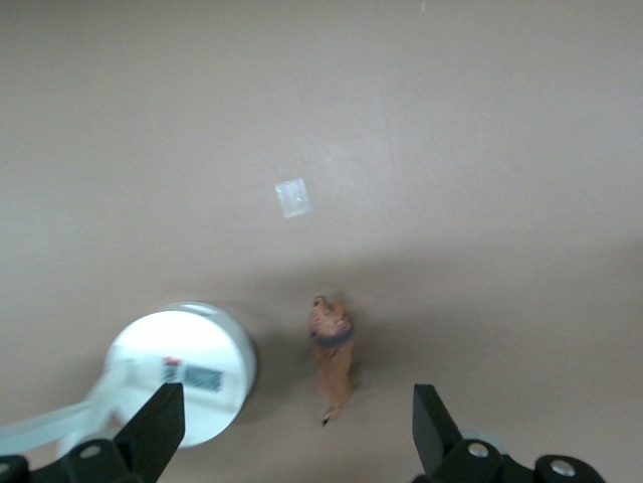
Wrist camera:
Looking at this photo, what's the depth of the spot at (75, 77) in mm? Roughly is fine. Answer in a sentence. The distance from the camera to the spot at (75, 77) is 342 mm.
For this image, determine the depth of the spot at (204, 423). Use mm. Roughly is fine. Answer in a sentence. The scene depth at the spot at (204, 423) is 325 mm.
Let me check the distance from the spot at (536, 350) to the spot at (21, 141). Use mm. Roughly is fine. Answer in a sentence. The distance of the spot at (536, 350) from the spot at (21, 141) is about 497 mm.
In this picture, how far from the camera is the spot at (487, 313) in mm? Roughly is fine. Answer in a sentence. The image puts the spot at (487, 313) at a depth of 342 mm.
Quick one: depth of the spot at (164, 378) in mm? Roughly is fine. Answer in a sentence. The z-distance from the camera to the spot at (164, 378) is 329 mm.
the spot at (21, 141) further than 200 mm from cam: Yes
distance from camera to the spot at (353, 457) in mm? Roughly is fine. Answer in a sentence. The spot at (353, 457) appears at a camera distance of 357 mm.
